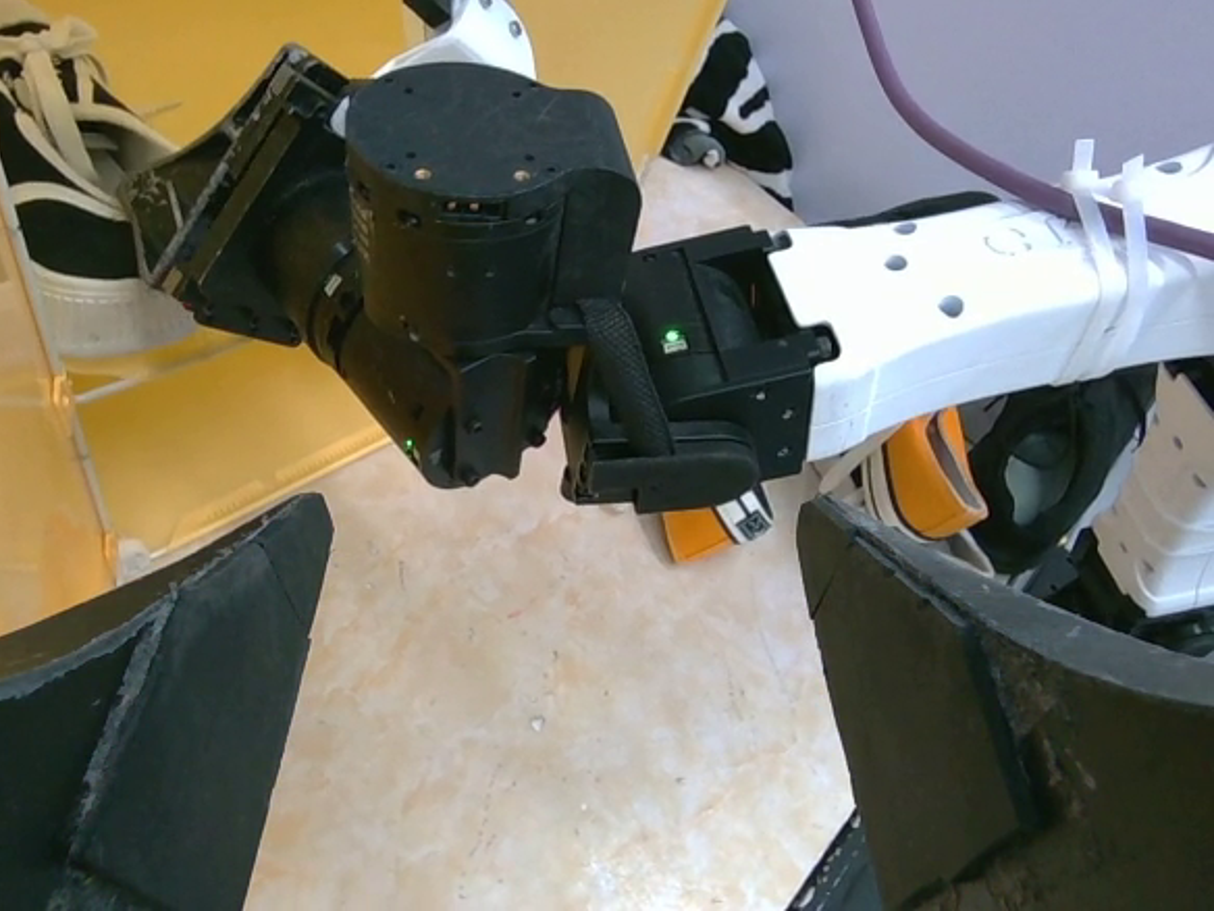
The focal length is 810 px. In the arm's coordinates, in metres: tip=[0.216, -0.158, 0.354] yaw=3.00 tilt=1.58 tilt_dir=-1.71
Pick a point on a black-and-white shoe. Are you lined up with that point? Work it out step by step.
Black-and-white shoe: pixel (71, 140)
Where the gripper would land if it went straight down: (410, 885)
Offset right in the picture: about -0.191 m
Offset up in the picture: about 0.218 m
Picture right, in the arm's axes = (cos(yaw), sin(yaw)) = (cos(3.00), sin(3.00)) = (-0.990, 0.141)
Picture up, in the arm's axes = (-sin(yaw), cos(yaw)) = (-0.141, -0.990)
Move = offset right * picture right + offset up * picture up = -0.191 * (-0.990, 0.141) + 0.218 * (-0.141, -0.990) = (0.158, -0.243) m
New position = tip + move = (0.216, -0.158) + (0.158, -0.243) = (0.374, -0.401) m
Length of the move = sqrt(0.158^2 + (-0.243)^2) = 0.290 m
Lined up (within 0.02 m)? 0.290 >= 0.02, so no
